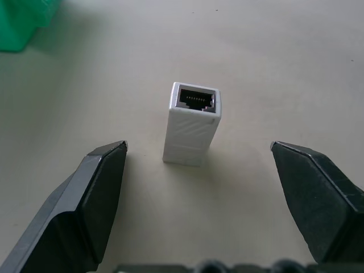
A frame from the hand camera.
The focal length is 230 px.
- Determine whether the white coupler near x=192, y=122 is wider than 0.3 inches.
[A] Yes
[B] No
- [A] Yes
